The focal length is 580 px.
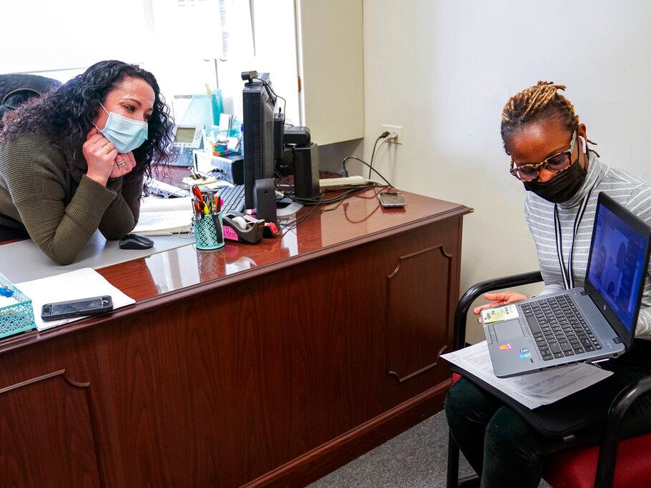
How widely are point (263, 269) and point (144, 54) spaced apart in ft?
6.52

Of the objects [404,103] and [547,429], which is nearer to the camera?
[547,429]

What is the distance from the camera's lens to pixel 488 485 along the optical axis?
124 centimetres

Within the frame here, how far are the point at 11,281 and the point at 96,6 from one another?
187cm

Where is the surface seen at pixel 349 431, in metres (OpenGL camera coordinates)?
(0.07, -0.58, -1.81)

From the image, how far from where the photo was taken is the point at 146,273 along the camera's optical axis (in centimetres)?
141

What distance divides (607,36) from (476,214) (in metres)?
0.72

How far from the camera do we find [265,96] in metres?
1.72

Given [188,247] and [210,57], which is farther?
[210,57]

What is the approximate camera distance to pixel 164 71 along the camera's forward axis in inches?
119

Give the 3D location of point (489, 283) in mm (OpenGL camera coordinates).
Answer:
(414, -99, -1474)

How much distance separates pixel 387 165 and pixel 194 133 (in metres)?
0.91

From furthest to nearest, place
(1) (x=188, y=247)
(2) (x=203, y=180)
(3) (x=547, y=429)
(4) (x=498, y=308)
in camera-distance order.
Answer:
(2) (x=203, y=180)
(1) (x=188, y=247)
(4) (x=498, y=308)
(3) (x=547, y=429)

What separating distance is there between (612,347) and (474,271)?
1173mm

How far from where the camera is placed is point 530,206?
1.45 metres

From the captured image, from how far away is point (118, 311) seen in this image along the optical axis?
48.1 inches

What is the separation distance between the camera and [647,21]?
1.55m

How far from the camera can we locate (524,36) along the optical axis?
6.02 feet

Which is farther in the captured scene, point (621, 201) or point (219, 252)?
point (219, 252)

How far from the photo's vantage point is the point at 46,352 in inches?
46.0

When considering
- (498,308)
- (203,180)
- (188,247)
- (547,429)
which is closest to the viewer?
(547,429)

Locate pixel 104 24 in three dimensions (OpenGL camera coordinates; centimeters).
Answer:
(-106, 105, -278)

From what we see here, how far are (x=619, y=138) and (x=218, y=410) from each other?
52.7 inches
